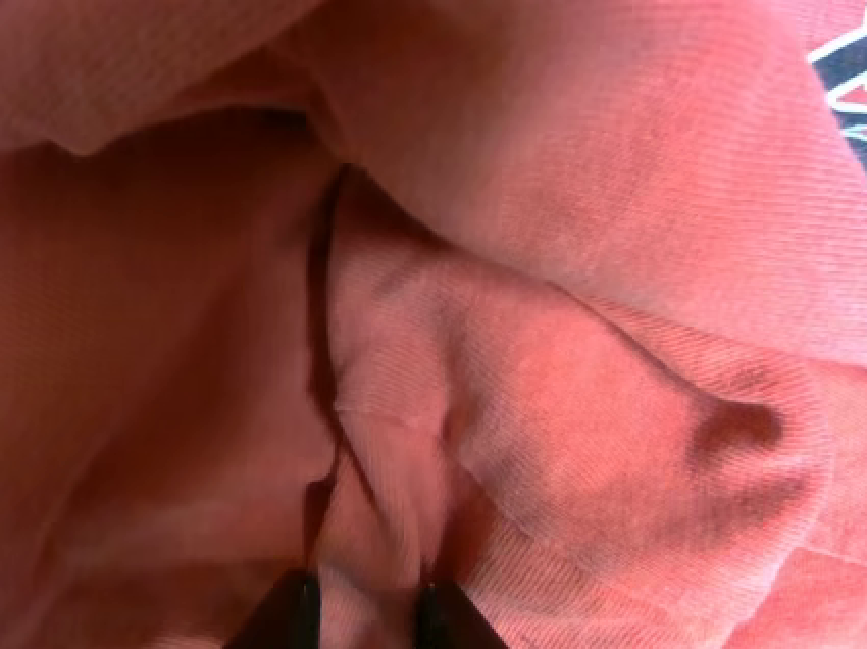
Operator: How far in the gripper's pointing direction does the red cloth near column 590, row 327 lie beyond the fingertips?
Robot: Approx. 10 millimetres
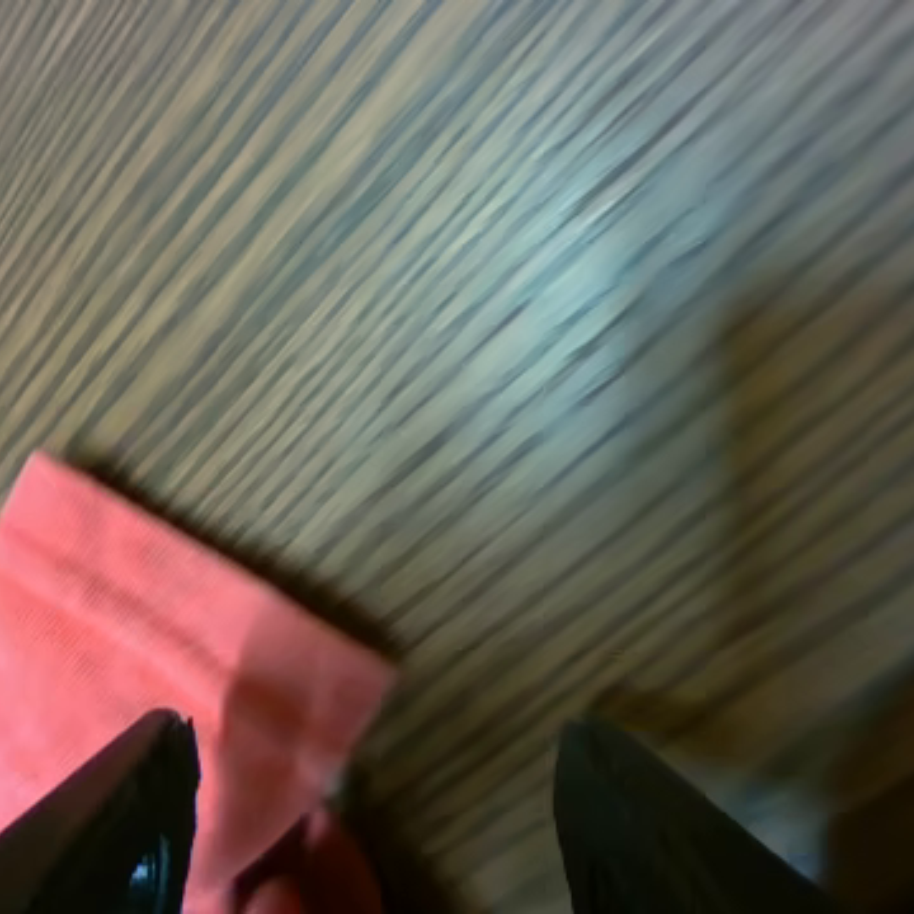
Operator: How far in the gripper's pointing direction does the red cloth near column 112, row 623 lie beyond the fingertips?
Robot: Approx. 32 millimetres
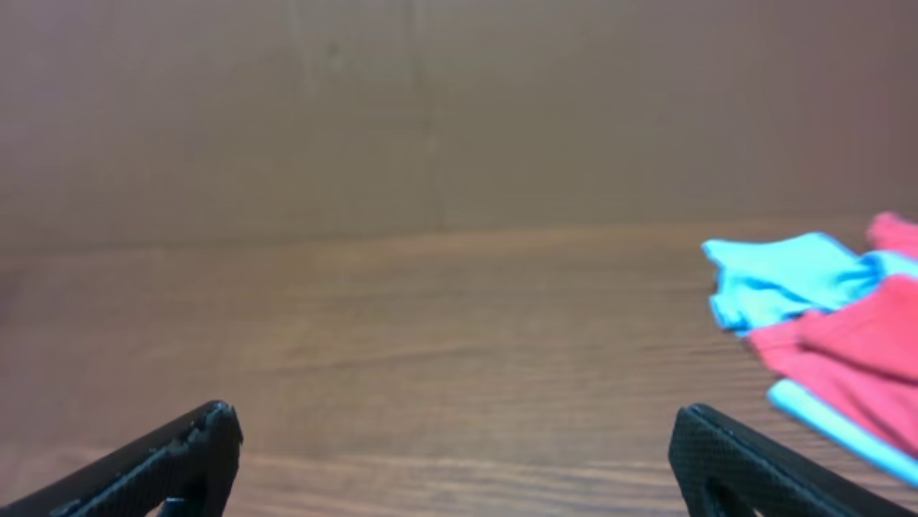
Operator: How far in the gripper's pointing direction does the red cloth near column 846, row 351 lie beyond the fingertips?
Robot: Approx. 194 millimetres
